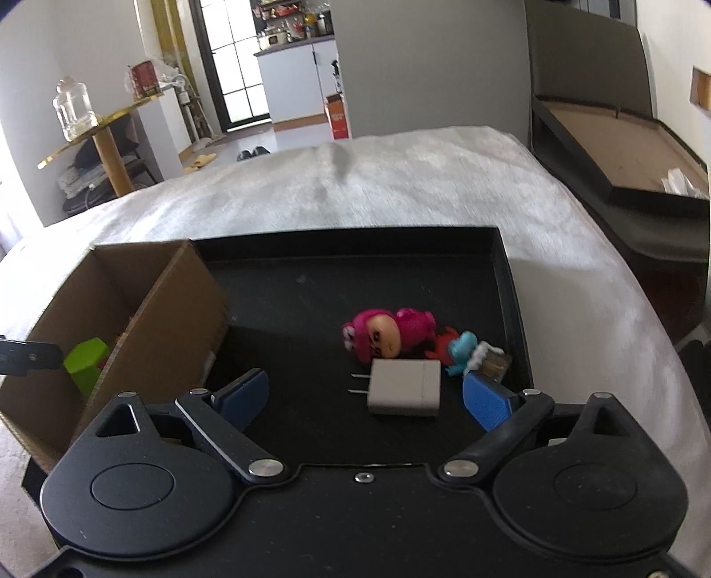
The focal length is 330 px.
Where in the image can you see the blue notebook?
This image doesn't seem to have a blue notebook in it.
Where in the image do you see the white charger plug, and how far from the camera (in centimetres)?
(406, 394), 19.2 centimeters
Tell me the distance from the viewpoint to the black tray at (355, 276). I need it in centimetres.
About 30.1 centimeters from the camera.
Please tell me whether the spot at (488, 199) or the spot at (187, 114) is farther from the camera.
The spot at (187, 114).
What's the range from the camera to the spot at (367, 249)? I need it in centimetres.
About 31.3 centimeters.
